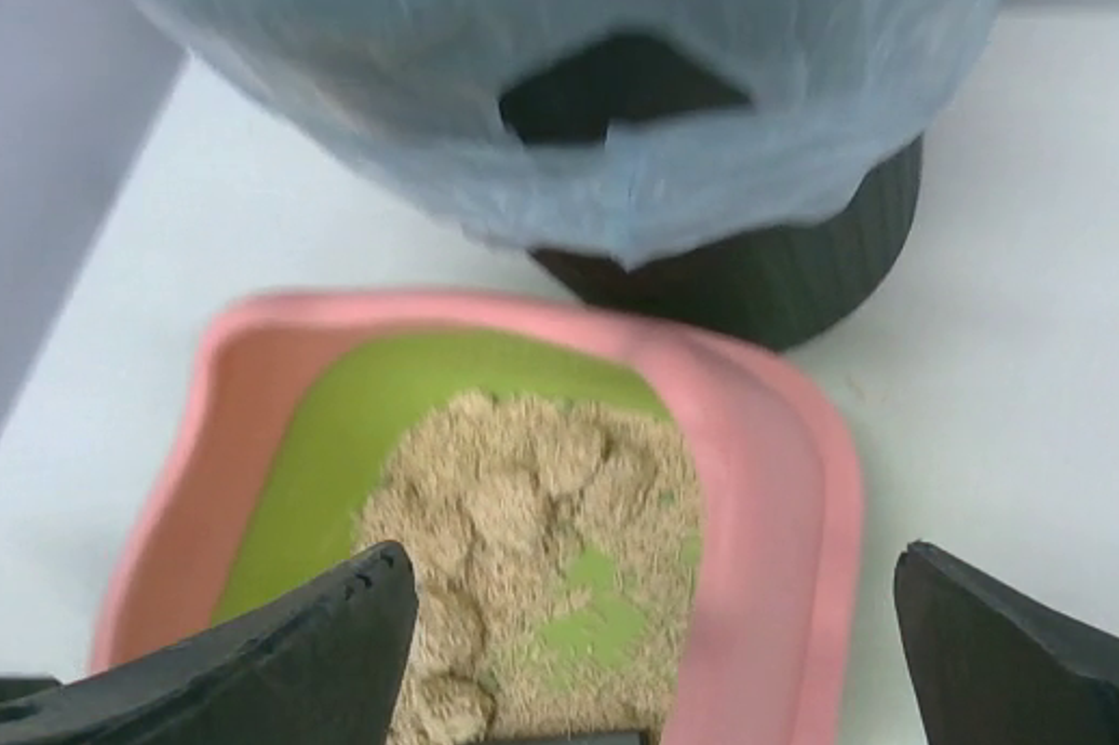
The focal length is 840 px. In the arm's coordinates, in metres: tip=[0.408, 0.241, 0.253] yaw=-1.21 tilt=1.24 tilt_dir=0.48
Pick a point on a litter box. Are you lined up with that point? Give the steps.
Litter box: at (312, 381)
Spot straight below the gripper: (804, 650)
Gap right in the picture: about -0.198 m
Gap up in the picture: about 0.116 m
Picture right, in the arm's axes = (cos(yaw), sin(yaw)) = (cos(-1.21), sin(-1.21)) = (0.353, -0.936)
Picture up, in the arm's axes = (-sin(yaw), cos(yaw)) = (0.936, 0.353)
Move = gap right * picture right + gap up * picture up = -0.198 * (0.353, -0.936) + 0.116 * (0.936, 0.353) = (0.039, 0.226) m
New position = tip + move = (0.408, 0.241) + (0.039, 0.226) = (0.447, 0.467) m
Length of the move = sqrt(0.039^2 + 0.226^2) = 0.229 m
Lined up (within 0.02 m)? 0.229 >= 0.02, so no
